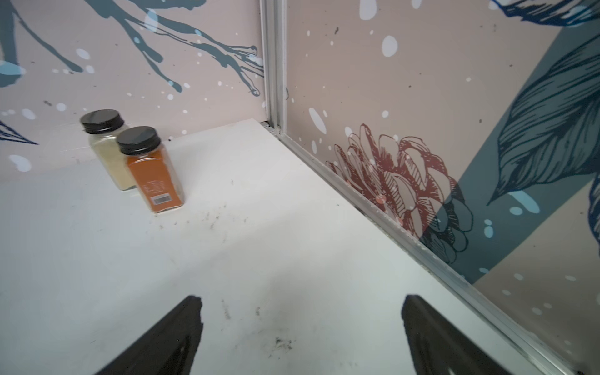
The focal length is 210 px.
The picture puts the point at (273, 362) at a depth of 19.5 centimeters.
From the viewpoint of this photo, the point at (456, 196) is 29.1 centimeters away.
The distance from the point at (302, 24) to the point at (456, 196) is 38.5 centimeters.
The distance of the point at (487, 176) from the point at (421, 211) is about 10.8 centimeters.
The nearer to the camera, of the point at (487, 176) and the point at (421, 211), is the point at (487, 176).
